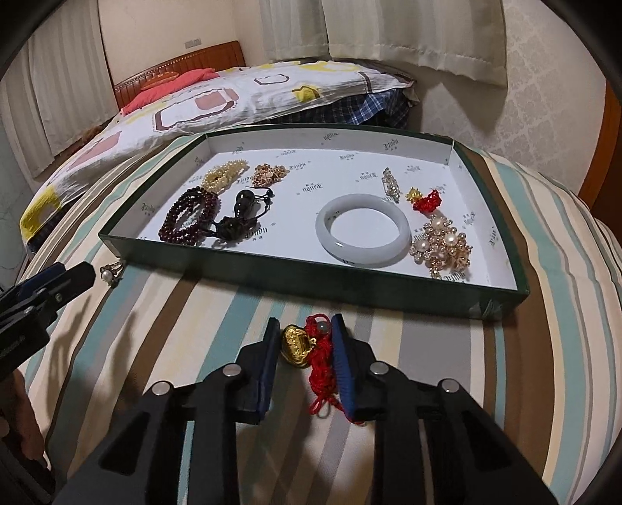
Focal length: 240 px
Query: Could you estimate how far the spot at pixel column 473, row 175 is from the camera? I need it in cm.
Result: 16.9 cm.
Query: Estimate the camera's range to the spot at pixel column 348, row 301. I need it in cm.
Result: 13.3 cm.
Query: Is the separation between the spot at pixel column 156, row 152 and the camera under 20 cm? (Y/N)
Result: N.
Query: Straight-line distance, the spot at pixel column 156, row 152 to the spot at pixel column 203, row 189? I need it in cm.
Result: 32.3 cm.
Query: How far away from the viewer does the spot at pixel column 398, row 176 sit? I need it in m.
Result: 0.217 m.
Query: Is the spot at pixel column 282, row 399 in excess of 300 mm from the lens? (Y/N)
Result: N.
